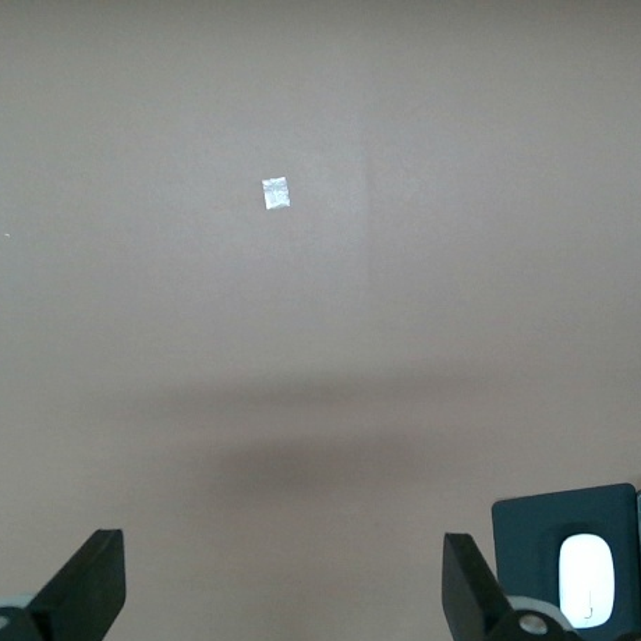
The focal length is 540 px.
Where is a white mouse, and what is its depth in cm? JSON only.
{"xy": [585, 556], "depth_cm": 58.8}
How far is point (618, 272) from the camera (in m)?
0.565
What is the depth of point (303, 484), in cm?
59.3
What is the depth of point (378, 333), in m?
0.571
